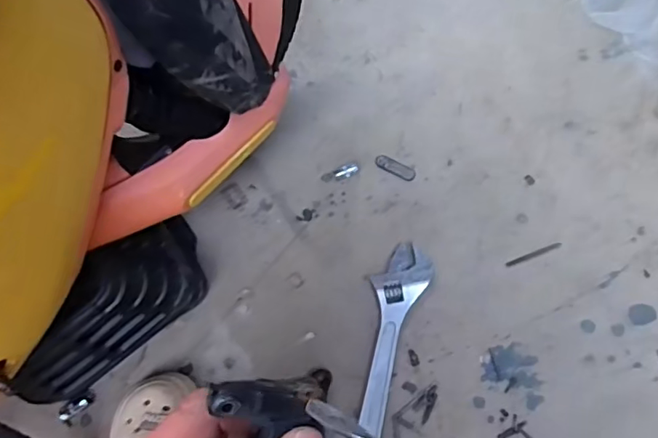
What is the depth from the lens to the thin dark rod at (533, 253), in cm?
84.8
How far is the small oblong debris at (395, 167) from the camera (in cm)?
88.7
